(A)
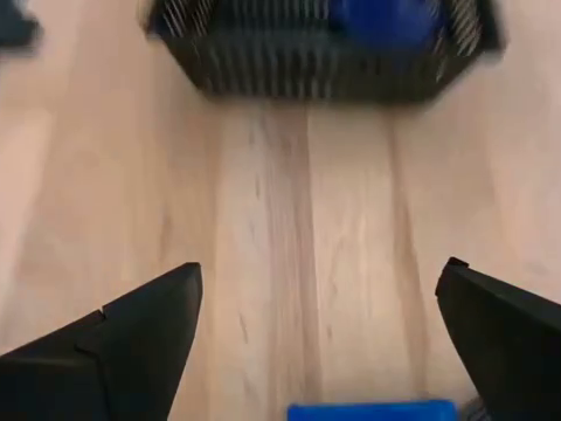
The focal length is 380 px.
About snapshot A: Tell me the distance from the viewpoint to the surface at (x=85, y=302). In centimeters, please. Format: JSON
{"value_cm": 16.0}
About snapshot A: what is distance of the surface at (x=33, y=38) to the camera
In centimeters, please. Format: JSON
{"value_cm": 22.1}
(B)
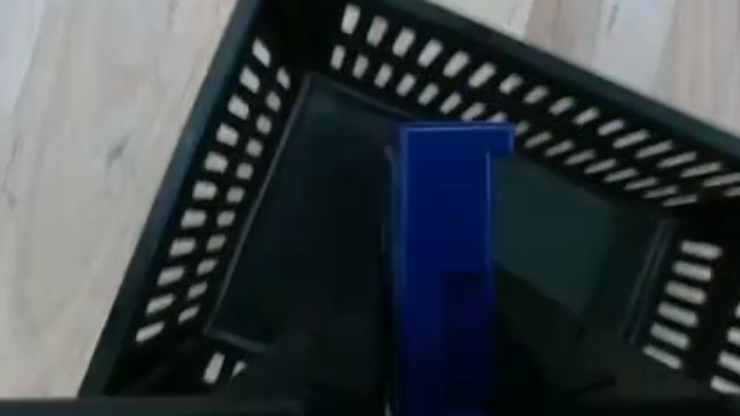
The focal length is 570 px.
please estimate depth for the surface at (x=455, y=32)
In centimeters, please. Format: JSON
{"value_cm": 12.2}
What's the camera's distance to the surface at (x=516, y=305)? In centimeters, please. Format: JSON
{"value_cm": 8.2}
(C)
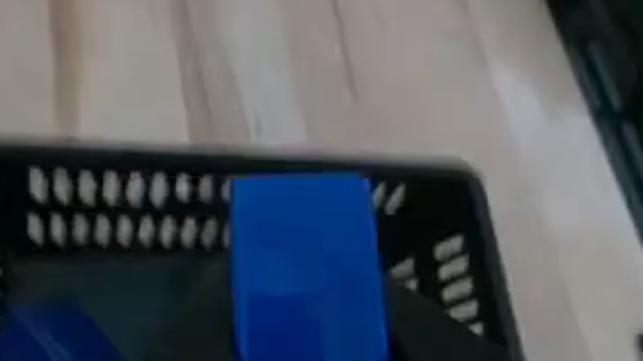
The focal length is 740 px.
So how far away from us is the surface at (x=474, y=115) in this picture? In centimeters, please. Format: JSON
{"value_cm": 31.6}
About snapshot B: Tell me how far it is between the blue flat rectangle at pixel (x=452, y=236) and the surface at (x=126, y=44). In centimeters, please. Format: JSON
{"value_cm": 12.7}
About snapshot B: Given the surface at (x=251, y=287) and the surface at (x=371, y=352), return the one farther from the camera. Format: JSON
{"value": "surface at (x=251, y=287)"}
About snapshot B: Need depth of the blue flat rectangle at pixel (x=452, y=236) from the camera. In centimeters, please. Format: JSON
{"value_cm": 7.9}
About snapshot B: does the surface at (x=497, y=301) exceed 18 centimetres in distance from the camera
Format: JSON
{"value": false}
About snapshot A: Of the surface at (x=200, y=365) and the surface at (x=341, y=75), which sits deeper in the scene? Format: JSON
{"value": "surface at (x=341, y=75)"}
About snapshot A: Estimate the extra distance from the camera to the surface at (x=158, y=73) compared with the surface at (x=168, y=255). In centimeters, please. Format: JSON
{"value_cm": 4.2}
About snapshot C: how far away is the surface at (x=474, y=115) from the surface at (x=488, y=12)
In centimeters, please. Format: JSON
{"value_cm": 5.8}
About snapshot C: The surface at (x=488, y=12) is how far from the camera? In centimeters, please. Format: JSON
{"value_cm": 34.5}
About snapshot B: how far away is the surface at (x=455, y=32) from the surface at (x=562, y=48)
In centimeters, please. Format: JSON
{"value_cm": 6.9}
